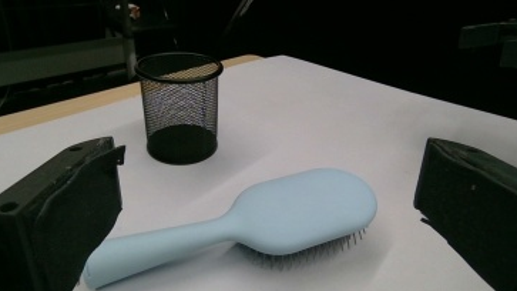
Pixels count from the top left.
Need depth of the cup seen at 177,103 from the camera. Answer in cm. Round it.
30 cm

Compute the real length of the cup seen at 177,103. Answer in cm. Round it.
13 cm

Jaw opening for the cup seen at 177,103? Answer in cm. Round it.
7 cm

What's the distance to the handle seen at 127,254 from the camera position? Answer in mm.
208 mm

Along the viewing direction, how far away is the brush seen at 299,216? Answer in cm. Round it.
23 cm

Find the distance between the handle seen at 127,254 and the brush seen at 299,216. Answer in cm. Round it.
12 cm

